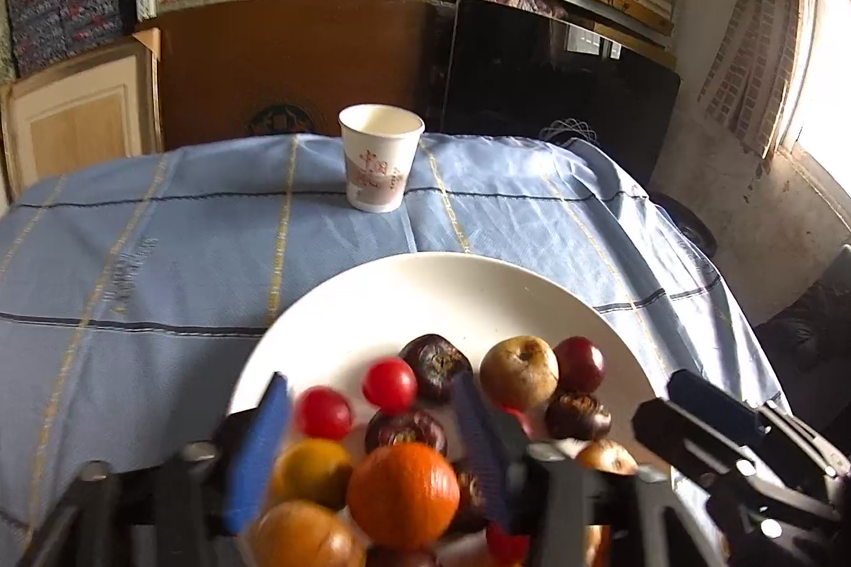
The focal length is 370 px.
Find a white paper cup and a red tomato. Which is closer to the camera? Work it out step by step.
White paper cup: pixel (381, 157), depth ≈ 29.5 cm
Red tomato: pixel (389, 383), depth ≈ 17.8 cm
Compare the depths: 17.8 < 29.5
Answer: red tomato
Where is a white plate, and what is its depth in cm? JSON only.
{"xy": [437, 289], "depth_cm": 24.9}
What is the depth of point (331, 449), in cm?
15.3
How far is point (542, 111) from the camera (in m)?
1.007
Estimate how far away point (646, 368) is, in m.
0.240
